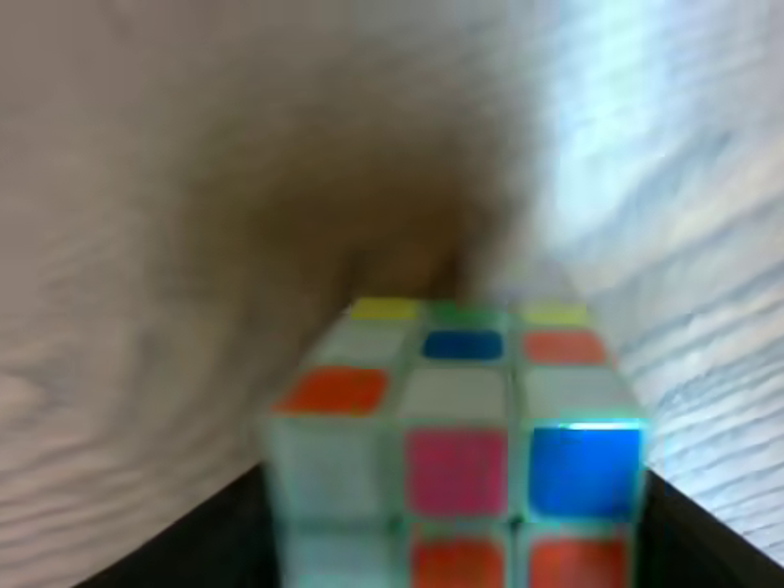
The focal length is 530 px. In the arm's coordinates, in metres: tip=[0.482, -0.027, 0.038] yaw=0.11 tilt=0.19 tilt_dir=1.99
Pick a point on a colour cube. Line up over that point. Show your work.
Colour cube: pixel (464, 458)
Where the gripper would land: (452, 483)
Offset right in the picture ~ 0.002 m
Offset up in the picture ~ 0.011 m
Picture right, in the arm's axes = (cos(yaw), sin(yaw)) = (cos(0.11), sin(0.11)) = (0.994, 0.110)
Picture up, in the arm's axes = (-sin(yaw), cos(yaw)) = (-0.110, 0.994)
Move = offset right * picture right + offset up * picture up = 0.002 * (0.994, 0.110) + 0.011 * (-0.110, 0.994) = (0.001, 0.011) m
New position = tip + move = (0.482, -0.027) + (0.001, 0.011) = (0.483, -0.016) m
Length of the move = sqrt(0.001**2 + 0.011**2) = 0.011 m
Lined up before the move (within 0.02 m)? 0.011 < 0.02, so yes
